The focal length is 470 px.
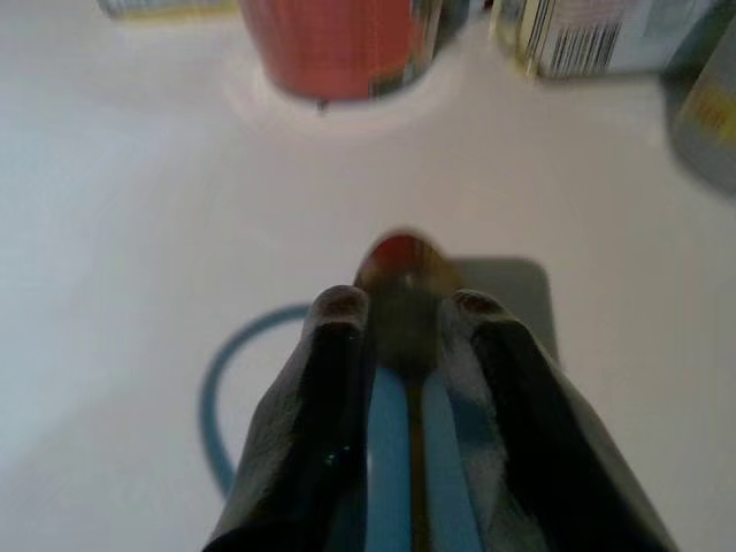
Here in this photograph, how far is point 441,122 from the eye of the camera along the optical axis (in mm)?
232

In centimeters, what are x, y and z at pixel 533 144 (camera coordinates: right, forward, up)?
(7.8, 21.8, 5.9)

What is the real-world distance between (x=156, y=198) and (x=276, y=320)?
0.091m

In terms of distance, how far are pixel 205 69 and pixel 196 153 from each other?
0.250 ft

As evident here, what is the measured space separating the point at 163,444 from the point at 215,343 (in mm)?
36

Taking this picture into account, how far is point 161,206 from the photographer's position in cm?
20.7

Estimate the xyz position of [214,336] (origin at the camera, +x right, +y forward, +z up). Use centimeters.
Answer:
(-5.4, 16.5, -2.3)

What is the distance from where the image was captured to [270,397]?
0.070 meters

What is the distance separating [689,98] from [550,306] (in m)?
0.107

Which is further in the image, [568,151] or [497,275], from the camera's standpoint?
[568,151]

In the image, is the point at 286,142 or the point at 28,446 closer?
the point at 28,446

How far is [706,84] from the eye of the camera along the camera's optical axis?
0.579 ft

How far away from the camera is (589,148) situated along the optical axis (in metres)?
0.213

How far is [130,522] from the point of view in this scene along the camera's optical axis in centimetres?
13.1

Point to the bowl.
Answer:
(397, 267)

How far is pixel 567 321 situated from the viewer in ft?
0.529

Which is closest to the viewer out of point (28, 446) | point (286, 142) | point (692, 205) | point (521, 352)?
point (521, 352)

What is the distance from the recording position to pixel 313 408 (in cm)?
6.4
